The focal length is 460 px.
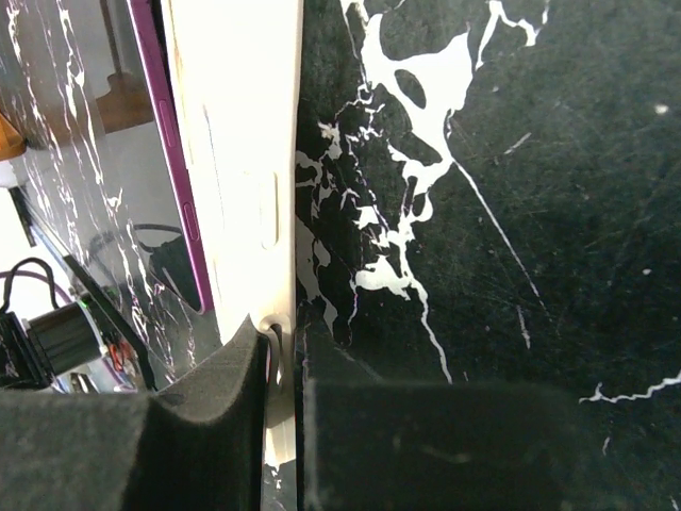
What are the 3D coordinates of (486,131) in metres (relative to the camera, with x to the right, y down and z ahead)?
(0.027, -0.023, 0.088)

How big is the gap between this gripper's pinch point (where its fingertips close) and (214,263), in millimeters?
49

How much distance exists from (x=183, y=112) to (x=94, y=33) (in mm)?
96

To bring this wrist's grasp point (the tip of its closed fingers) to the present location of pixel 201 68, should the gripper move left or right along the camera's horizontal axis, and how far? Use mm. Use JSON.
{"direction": "left", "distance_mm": 25}

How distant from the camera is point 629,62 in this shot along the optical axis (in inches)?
2.71

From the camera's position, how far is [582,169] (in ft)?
0.258

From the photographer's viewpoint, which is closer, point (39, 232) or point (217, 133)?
point (217, 133)

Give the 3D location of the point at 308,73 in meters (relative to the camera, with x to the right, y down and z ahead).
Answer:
(-0.008, -0.046, 0.116)

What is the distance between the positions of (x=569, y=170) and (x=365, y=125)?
4.7cm

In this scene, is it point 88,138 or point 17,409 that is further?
point 88,138

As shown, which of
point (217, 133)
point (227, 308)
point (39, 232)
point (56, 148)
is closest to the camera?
point (217, 133)

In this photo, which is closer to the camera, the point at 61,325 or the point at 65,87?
the point at 65,87

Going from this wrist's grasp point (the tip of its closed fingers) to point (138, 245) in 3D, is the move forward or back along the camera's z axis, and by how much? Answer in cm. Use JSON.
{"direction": "forward", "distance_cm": 12.6}

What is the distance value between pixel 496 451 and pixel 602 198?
0.201 feet

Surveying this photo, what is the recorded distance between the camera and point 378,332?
135 millimetres

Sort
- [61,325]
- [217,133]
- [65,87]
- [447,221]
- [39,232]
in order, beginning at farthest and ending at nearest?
[39,232] > [61,325] > [65,87] > [217,133] > [447,221]

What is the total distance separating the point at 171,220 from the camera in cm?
22.0

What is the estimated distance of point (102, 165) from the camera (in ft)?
0.889

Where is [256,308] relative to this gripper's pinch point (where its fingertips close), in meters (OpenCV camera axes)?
(-0.010, -0.002, 0.004)

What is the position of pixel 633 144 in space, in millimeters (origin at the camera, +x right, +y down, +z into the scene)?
(44, -17, 72)

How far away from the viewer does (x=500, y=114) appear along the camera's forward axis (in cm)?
8.5

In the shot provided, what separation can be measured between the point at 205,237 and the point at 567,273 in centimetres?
13.5

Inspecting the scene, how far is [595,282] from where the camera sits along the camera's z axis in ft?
0.276

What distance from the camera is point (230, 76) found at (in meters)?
0.131

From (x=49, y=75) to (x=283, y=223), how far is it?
253 mm

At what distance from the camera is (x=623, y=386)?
88mm

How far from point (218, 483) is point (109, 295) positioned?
1.283 ft
